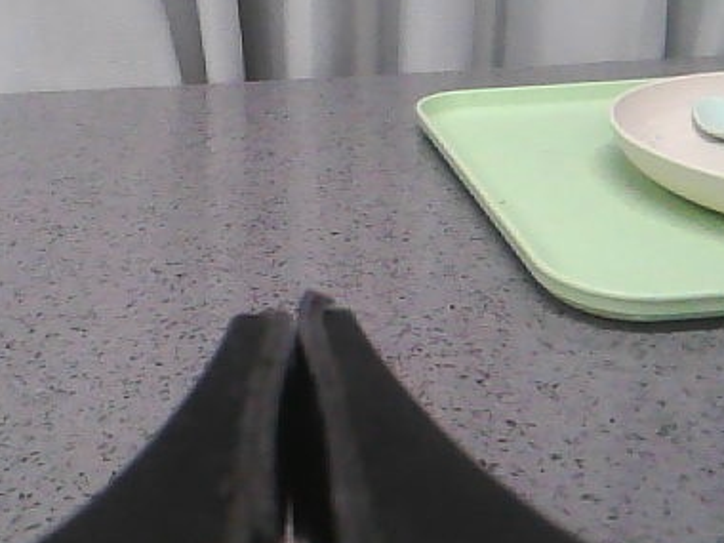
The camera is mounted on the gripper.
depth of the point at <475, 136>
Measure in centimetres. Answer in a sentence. From the lens, the point at <475, 136> is about 52.3 cm away.
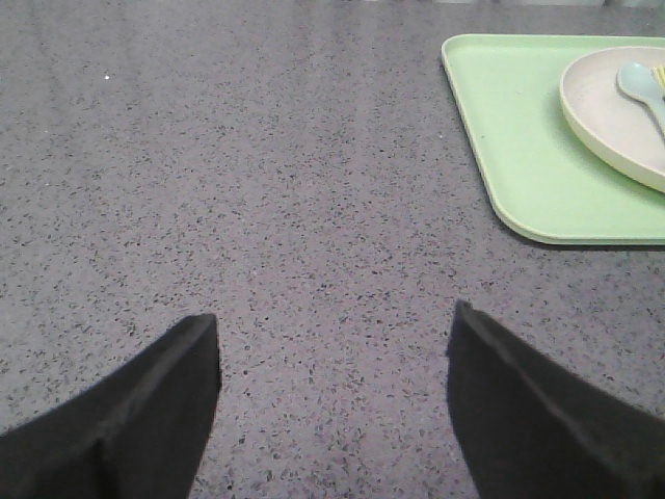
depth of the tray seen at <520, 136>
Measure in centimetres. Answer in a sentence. From the lens, the tray seen at <520, 136> is about 39.7 cm away.
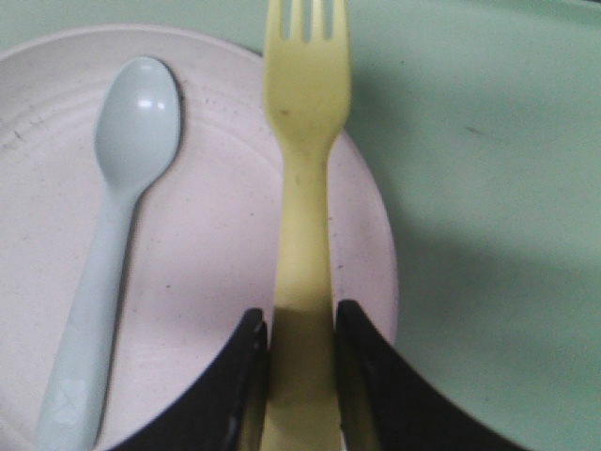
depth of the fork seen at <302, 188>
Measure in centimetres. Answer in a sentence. From the lens, the fork seen at <302, 188> is about 12.6 cm away.
